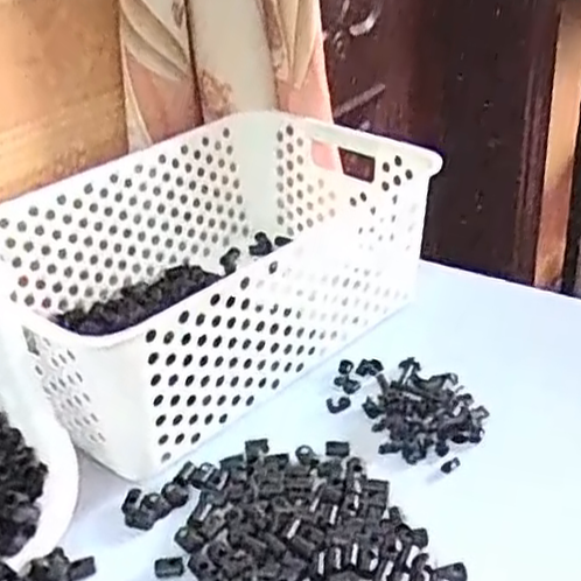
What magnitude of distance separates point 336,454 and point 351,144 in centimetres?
25.4

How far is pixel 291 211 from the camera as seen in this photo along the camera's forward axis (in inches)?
27.87

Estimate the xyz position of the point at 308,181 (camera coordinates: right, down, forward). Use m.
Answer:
(0.015, -0.089, 0.686)

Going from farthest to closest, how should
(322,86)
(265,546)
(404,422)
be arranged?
(322,86) → (404,422) → (265,546)

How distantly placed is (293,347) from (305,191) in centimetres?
19.0

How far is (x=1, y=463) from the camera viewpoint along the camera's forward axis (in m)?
0.440

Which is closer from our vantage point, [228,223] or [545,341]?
[545,341]

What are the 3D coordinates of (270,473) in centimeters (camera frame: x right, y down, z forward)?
(-1.2, 10.6, 49.1)

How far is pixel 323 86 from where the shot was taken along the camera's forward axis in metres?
0.665

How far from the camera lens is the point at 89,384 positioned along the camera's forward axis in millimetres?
461

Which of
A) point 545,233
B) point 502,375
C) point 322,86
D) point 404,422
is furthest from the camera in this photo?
point 545,233

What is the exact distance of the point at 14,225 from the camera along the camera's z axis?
58.1 centimetres

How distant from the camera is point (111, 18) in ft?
2.079

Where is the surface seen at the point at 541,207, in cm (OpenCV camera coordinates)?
(53.8, -17.9, 179.0)

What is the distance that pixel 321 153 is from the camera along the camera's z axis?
66.5 cm

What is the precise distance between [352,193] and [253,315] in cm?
19.6

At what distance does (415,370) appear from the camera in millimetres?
566

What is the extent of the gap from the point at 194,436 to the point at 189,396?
31 mm

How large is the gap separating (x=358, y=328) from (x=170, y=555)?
0.686 ft

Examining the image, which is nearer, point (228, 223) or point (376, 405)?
point (376, 405)

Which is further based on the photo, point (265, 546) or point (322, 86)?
point (322, 86)

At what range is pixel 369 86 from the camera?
1372 millimetres

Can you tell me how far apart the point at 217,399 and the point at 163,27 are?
0.299 m
